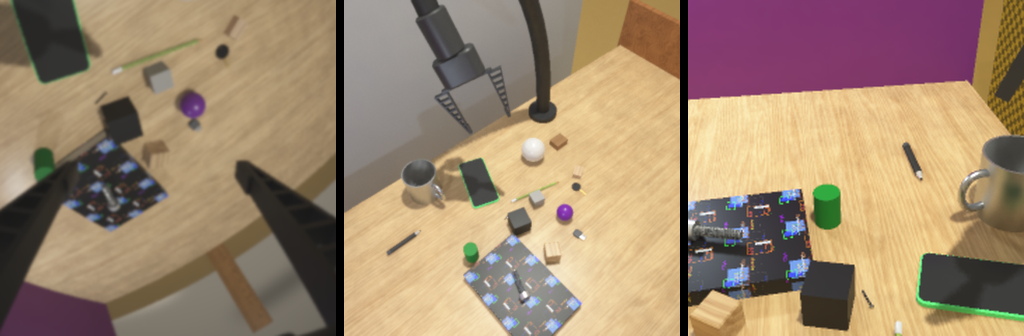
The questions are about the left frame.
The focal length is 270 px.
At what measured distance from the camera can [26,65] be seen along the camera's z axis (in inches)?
11.53

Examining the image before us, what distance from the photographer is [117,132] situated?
0.371 meters

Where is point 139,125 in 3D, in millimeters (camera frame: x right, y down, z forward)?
(-40, -60, 377)

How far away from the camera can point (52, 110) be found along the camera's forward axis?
1.162 ft

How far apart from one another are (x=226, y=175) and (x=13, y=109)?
0.489 meters

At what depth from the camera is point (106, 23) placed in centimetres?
29.9

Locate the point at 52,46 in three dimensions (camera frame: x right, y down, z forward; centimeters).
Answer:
(-14.1, -14.3, 28.4)

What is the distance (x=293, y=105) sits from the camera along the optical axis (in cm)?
58.5

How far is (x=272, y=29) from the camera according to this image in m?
0.410

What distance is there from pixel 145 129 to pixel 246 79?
0.680ft

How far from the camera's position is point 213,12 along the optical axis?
0.345 m

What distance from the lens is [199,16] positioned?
0.342 metres

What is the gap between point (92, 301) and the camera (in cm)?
92.6

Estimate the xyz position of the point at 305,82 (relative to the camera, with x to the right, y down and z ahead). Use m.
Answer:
(0.321, -0.179, 0.550)
